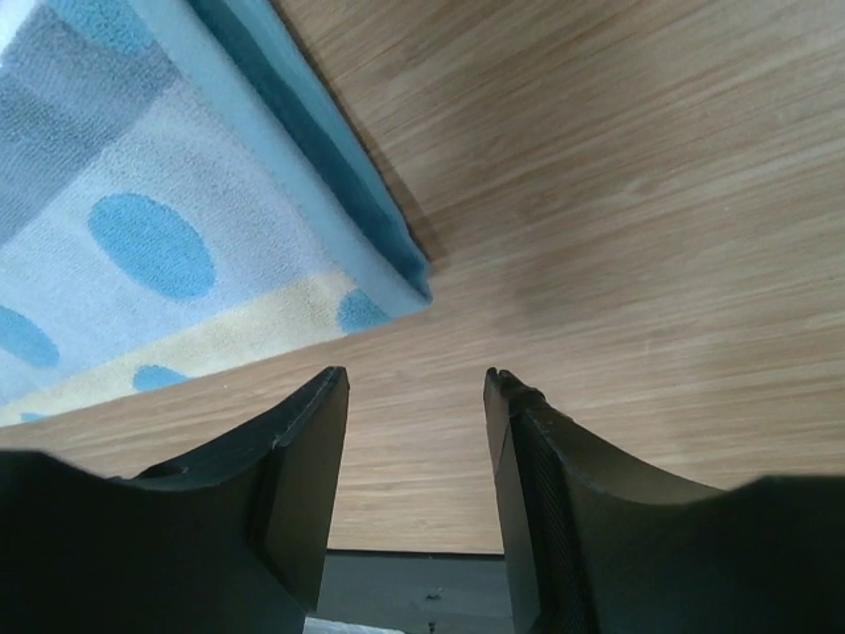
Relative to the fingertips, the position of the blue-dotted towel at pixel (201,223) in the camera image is higher.
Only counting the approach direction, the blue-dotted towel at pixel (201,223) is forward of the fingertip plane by 4.9 centimeters.
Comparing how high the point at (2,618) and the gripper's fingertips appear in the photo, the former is lower.
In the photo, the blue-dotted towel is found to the left of the gripper.
